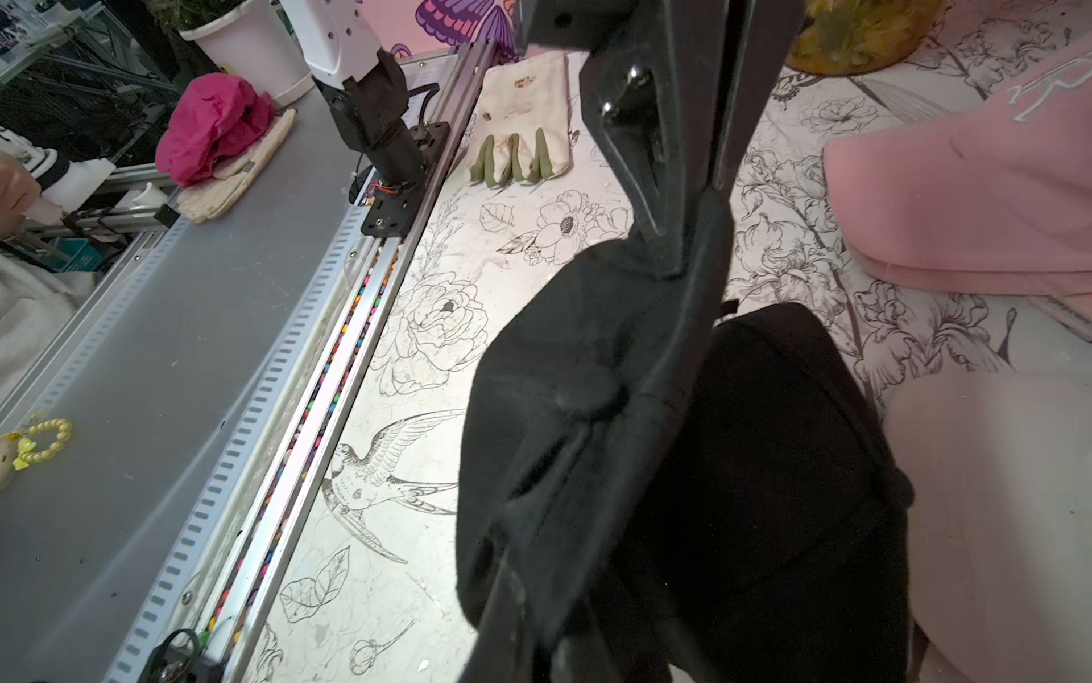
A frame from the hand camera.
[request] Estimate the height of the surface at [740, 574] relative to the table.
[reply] Measured up from the table, the surface at [740, 574] is at 11.1 centimetres.
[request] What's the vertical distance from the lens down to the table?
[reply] The camera is 30.5 centimetres above the table.
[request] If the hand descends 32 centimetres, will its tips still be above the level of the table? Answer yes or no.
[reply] No
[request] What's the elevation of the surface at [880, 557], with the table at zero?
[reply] Relative to the table, the height of the surface at [880, 557] is 10.4 centimetres.
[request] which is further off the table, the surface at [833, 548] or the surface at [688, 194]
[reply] Of the surface at [833, 548] and the surface at [688, 194], the surface at [688, 194] is higher.
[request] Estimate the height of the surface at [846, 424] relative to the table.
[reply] Measured up from the table, the surface at [846, 424] is at 10.2 centimetres.
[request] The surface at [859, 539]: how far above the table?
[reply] Measured up from the table, the surface at [859, 539] is at 10.8 centimetres.
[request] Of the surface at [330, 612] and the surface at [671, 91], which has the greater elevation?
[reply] The one that's higher is the surface at [671, 91].
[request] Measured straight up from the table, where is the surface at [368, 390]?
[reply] Measured up from the table, the surface at [368, 390] is at 0.0 centimetres.
